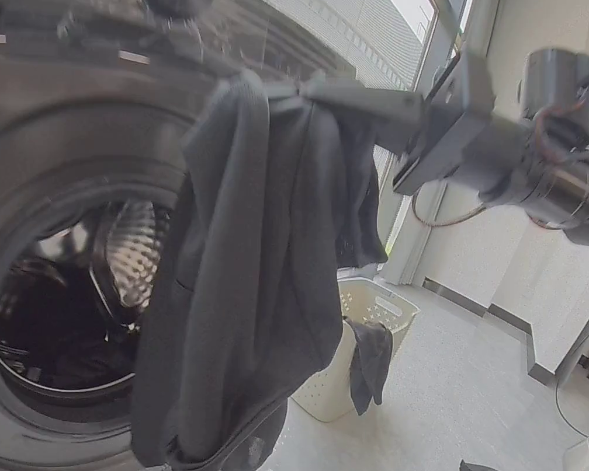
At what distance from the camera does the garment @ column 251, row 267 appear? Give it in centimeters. About 14.1 centimeters.
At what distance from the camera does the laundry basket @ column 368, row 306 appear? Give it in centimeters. About 104.5 centimeters.
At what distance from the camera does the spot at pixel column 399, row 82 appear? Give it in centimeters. About 175.2 centimeters.
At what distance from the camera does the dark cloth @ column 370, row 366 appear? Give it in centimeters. About 65.5 centimeters.
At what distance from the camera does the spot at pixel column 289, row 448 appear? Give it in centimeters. About 65.2 centimeters.
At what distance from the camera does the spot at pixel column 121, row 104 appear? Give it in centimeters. About 23.2 centimeters.
